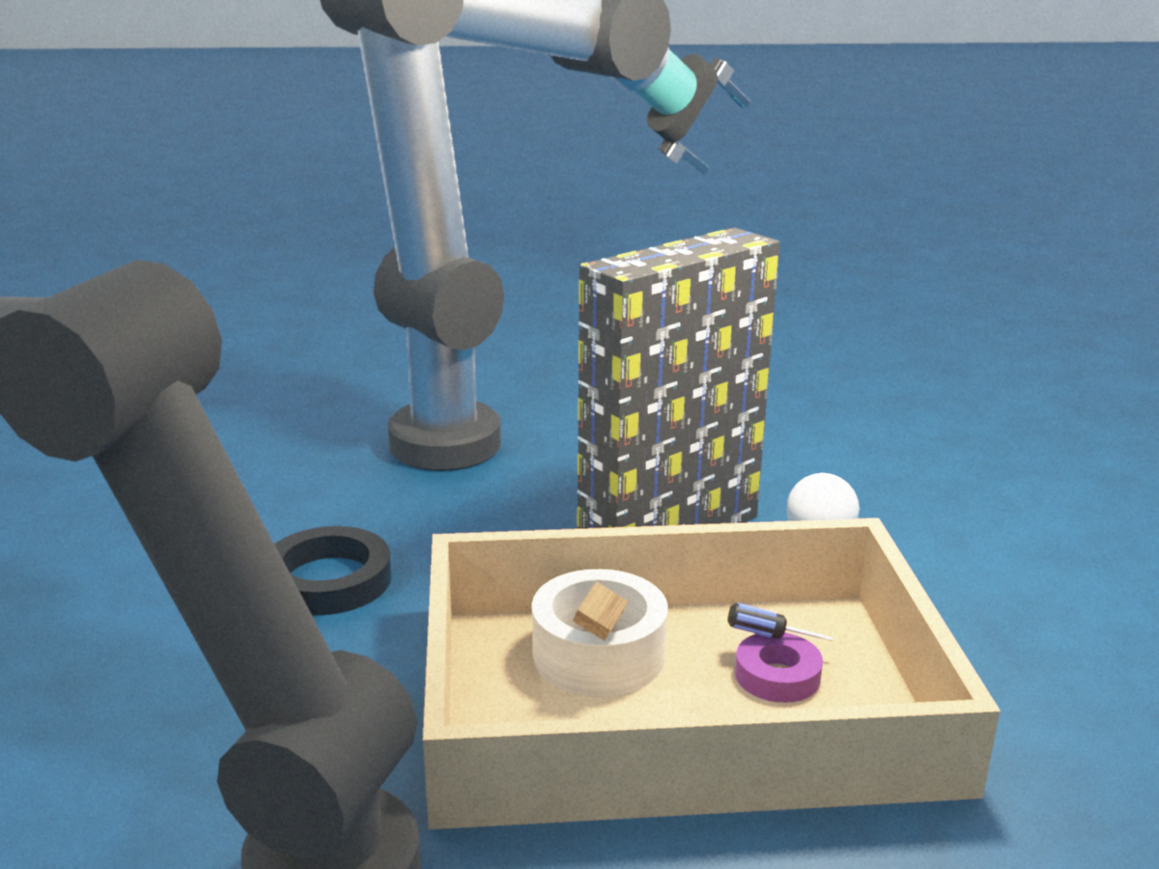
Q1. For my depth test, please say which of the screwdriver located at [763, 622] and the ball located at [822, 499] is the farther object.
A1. The ball.

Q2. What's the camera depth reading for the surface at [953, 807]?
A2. 81.9 cm.

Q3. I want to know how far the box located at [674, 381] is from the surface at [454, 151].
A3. 177.7 cm.

